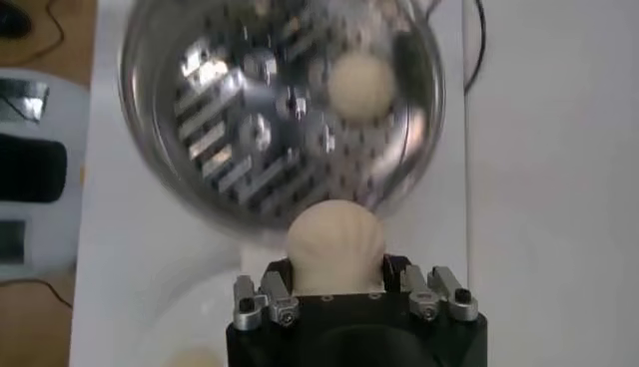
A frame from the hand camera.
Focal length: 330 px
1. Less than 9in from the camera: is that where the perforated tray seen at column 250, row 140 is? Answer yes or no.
No.
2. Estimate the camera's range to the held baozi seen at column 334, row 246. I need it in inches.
Looks like 8.7in.
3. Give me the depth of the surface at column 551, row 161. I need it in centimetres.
Its depth is about 61.1cm.
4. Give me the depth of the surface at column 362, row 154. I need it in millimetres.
Depth: 376mm.
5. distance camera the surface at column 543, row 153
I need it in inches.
Roughly 24.0in.
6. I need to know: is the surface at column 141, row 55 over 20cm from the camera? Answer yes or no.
Yes.
